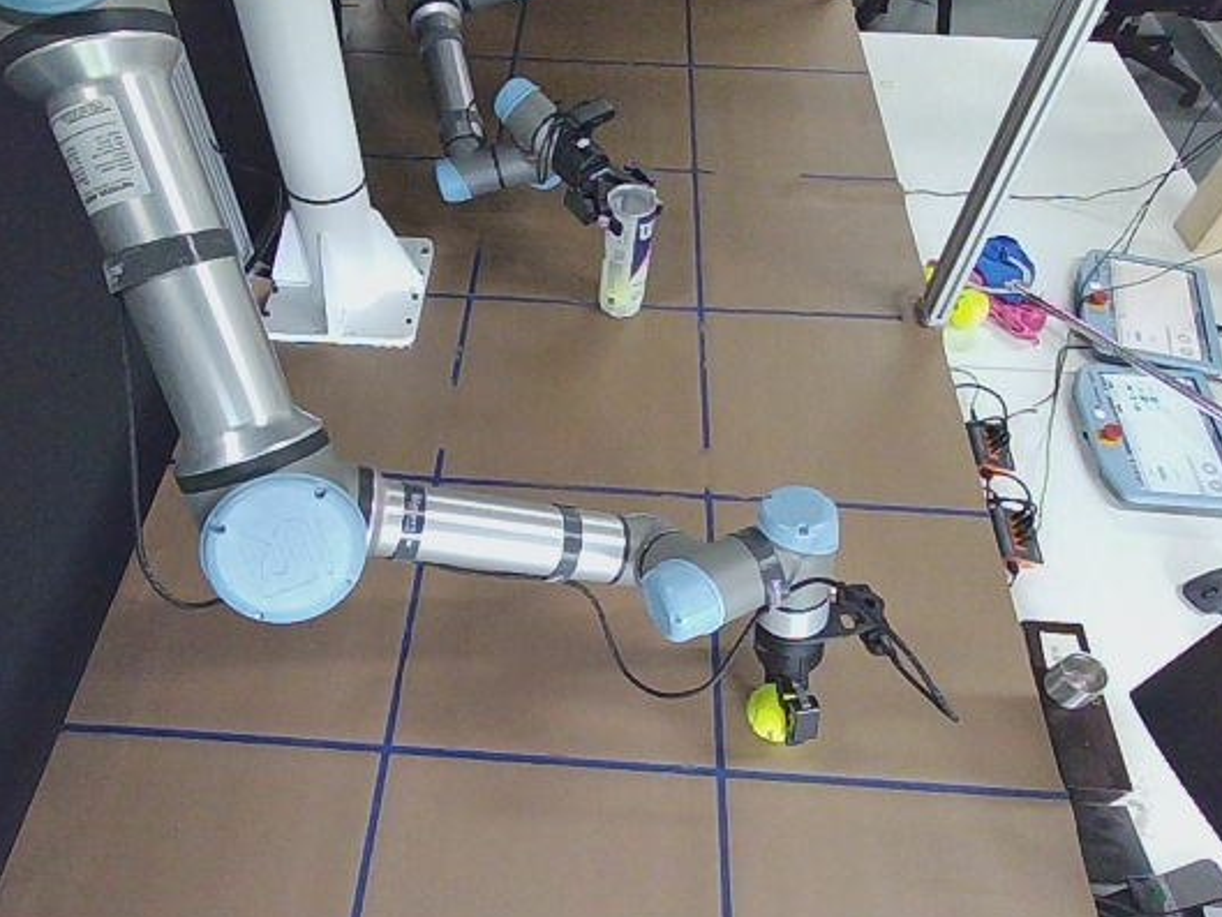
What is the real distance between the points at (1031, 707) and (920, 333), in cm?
65.7
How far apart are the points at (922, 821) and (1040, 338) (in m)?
1.021
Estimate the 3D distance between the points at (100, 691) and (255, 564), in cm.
60.5
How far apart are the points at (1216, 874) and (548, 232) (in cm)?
137.4
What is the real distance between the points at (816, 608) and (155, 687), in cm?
79.9
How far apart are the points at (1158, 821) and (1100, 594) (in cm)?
33.7
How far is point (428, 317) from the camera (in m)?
1.447
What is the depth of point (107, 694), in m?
1.061
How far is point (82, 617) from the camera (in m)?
1.217
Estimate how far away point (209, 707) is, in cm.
105.5
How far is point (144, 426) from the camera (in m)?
0.617
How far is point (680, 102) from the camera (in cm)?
185.4
